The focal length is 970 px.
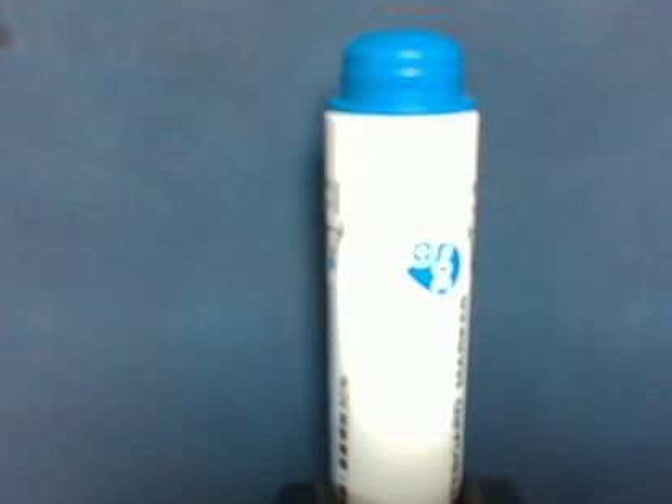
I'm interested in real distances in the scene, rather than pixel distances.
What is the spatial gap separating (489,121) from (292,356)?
1.55 inches

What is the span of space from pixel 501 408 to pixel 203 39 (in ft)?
0.200

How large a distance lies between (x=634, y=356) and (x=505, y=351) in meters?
0.017

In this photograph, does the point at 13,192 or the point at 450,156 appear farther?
the point at 13,192

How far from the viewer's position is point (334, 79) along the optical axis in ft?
0.402

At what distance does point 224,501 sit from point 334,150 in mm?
54

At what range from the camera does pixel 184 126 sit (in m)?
0.122

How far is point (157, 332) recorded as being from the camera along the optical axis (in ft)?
0.412

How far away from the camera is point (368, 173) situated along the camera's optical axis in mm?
99

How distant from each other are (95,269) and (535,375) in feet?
0.194

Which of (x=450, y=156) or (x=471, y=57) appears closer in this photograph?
(x=450, y=156)

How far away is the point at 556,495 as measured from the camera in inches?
5.18

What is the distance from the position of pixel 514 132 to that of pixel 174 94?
0.141ft

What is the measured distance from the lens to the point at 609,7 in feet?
0.404

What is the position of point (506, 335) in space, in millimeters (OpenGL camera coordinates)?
(23, -11, -128)

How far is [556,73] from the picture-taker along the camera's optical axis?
0.406 ft

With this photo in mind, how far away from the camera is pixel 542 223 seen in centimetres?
12.6

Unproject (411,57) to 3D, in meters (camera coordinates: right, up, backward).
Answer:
(0.007, 0.019, -0.097)

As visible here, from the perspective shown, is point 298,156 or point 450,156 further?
point 298,156

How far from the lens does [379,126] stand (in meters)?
0.097

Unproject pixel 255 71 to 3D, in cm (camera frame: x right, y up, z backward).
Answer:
(-1.0, 2.2, -12.2)
